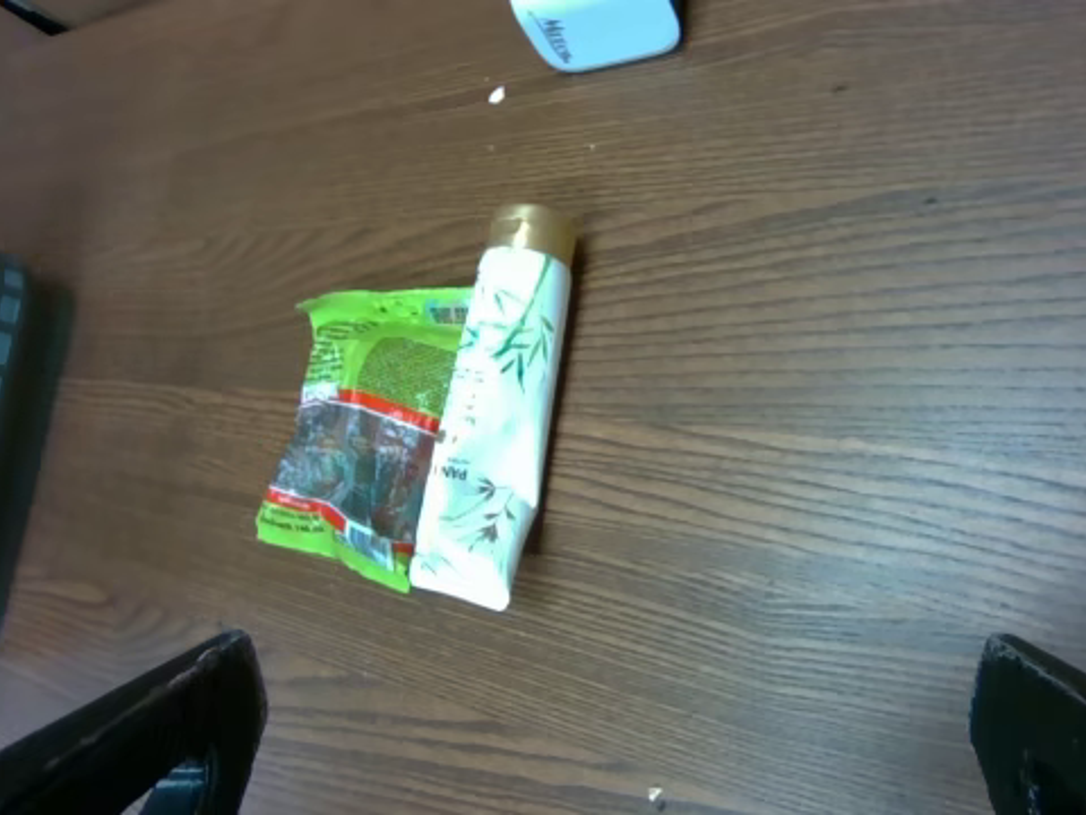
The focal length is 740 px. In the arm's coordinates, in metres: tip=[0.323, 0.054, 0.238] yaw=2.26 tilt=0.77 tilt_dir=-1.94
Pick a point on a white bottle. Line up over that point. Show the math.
White bottle: pixel (487, 476)
Spot straight below the gripper: (862, 603)
Offset right in the image ≈ -0.172 m
Offset up in the image ≈ 0.059 m
Image right, in the arm's axes = (cos(yaw), sin(yaw)) = (cos(2.26), sin(2.26)) = (-0.636, 0.772)
Image up, in the arm's axes = (-sin(yaw), cos(yaw)) = (-0.772, -0.636)
Move = offset right · image right + offset up · image up = -0.172 · (-0.636, 0.772) + 0.059 · (-0.772, -0.636) = (0.064, -0.170) m
Goal = tip + move = (0.323, 0.054) + (0.064, -0.170) = (0.387, -0.116) m
Length of the move = √(0.064² + (-0.170)²) = 0.182 m
Lined up already (within 0.02 m)? 0.182 ≥ 0.02, so no
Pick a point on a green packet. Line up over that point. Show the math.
Green packet: pixel (345, 494)
Spot straight below the gripper: (862, 603)
Offset right in the image ≈ -0.277 m
Offset up in the image ≈ 0.054 m
Image right, in the arm's axes = (cos(yaw), sin(yaw)) = (cos(2.26), sin(2.26)) = (-0.636, 0.772)
Image up, in the arm's axes = (-sin(yaw), cos(yaw)) = (-0.772, -0.636)
Move = offset right · image right + offset up · image up = -0.277 · (-0.636, 0.772) + 0.054 · (-0.772, -0.636) = (0.134, -0.248) m
Goal = tip + move = (0.323, 0.054) + (0.134, -0.248) = (0.457, -0.194) m
Length of the move = √(0.134² + (-0.248)²) = 0.282 m
Lined up already (within 0.02 m)? 0.282 ≥ 0.02, so no
